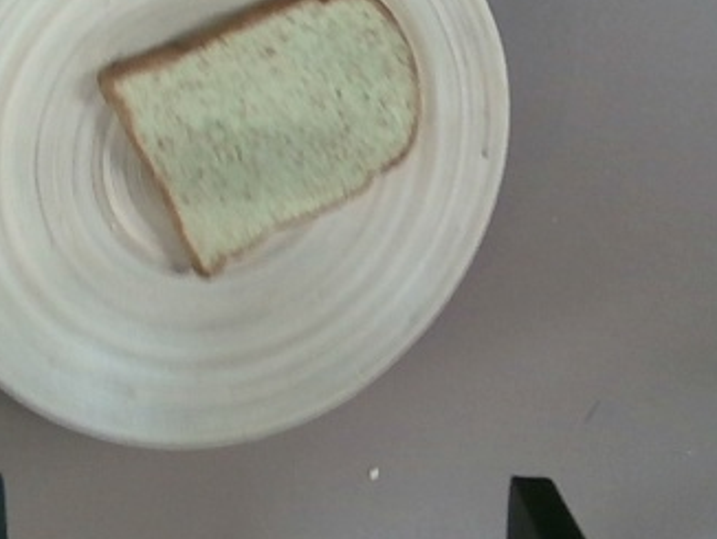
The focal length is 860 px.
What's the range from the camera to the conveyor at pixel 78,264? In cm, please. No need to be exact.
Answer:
This photo doesn't show any conveyor.
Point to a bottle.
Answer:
I'd need a view that shows the bottle, and this one doesn't.
What's the distance from my viewpoint to the bread at pixel 271,117? In cm, please. No need to be exact.
Answer:
Close to 41 cm.
Work out how much farther the spot at pixel 689,247 lies from the camera than the spot at pixel 115,370 does. In cm, please. No need to be exact.
Answer:
The spot at pixel 689,247 sits 20 cm further back.
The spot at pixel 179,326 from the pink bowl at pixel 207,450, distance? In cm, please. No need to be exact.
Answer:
There isn't a pink bowl in this view.
Distance from the spot at pixel 678,280 to the spot at pixel 86,78? In cm, please. No need to be exact.
Answer:
Roughly 46 cm in a straight line.
How far from the camera would you say the plate at pixel 40,243 is? In cm, please. No need to be exact.
Answer:
40 cm, roughly.
